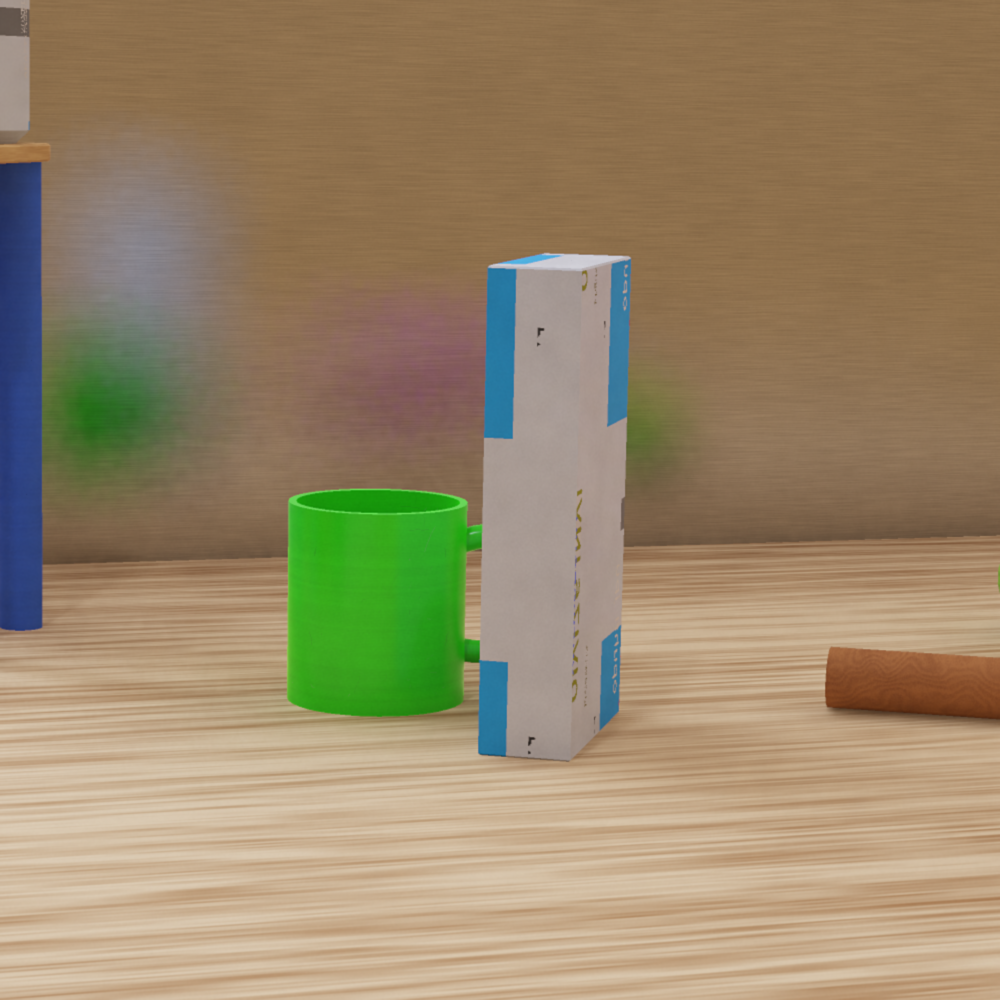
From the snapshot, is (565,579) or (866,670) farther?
(866,670)

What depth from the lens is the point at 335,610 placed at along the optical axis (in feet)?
3.74

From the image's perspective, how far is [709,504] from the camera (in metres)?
1.60

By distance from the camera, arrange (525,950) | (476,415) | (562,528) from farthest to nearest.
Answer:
(476,415), (562,528), (525,950)

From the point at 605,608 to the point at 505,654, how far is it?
0.06 metres

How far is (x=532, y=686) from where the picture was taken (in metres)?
1.07

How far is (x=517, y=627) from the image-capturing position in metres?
1.07

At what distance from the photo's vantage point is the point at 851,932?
2.819ft

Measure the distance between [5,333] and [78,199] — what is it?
0.639 ft

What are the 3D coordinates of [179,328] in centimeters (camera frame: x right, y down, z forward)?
(-16.8, -9.0, 149.2)

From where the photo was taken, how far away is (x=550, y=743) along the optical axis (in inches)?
42.17

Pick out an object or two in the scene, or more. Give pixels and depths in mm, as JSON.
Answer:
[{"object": "mug", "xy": [378, 601], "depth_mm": 1135}]

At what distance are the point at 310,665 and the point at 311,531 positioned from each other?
0.179ft

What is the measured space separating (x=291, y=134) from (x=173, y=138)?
63 mm

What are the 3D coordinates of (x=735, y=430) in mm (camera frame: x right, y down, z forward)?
(132, -39, 1595)

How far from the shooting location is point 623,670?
1.24 meters

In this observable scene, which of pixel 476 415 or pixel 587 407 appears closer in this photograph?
pixel 587 407

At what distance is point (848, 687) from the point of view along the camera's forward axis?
3.803ft
